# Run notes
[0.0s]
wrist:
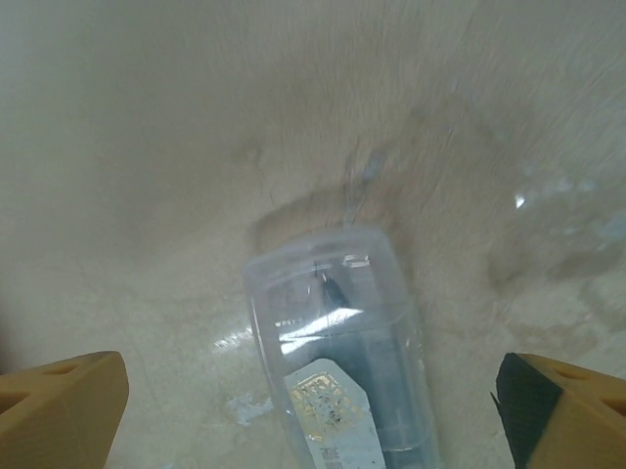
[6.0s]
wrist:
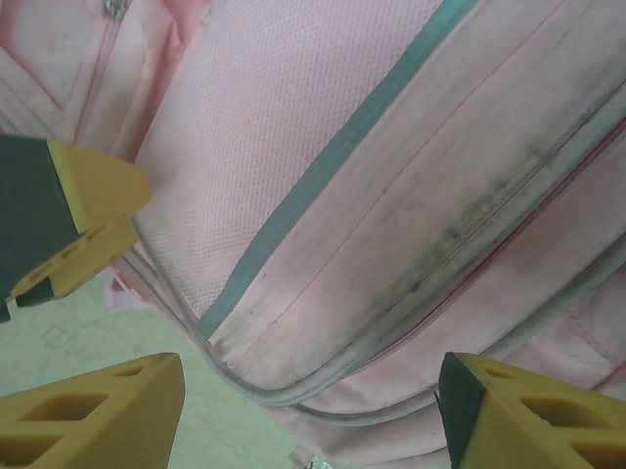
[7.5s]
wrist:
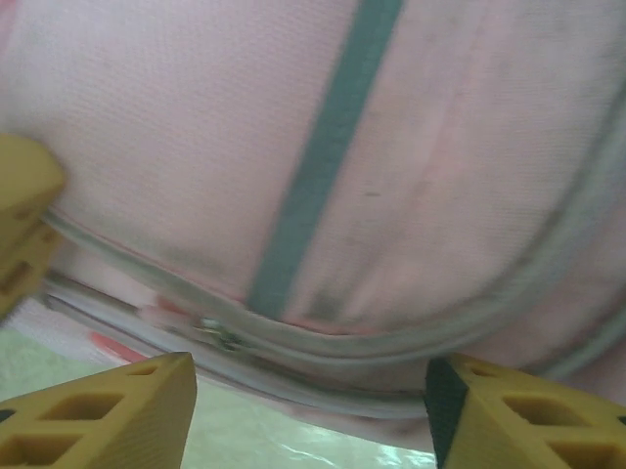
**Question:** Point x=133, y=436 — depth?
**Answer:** About 65 millimeters

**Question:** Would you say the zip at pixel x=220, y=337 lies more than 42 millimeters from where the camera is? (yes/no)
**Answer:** Yes

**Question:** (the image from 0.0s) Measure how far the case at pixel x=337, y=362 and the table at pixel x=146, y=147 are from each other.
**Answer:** About 84 millimeters

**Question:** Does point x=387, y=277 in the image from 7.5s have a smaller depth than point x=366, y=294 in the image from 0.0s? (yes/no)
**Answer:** Yes

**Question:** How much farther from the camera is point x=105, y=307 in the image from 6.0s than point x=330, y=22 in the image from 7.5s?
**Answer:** 239 millimeters

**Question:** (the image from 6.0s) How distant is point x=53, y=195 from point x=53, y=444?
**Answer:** About 102 millimeters

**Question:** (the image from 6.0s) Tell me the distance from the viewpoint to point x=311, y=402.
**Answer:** About 175 millimeters

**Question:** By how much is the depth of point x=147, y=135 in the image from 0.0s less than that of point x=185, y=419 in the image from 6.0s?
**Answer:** 177 millimeters

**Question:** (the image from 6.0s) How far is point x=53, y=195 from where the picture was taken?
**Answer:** About 134 millimeters

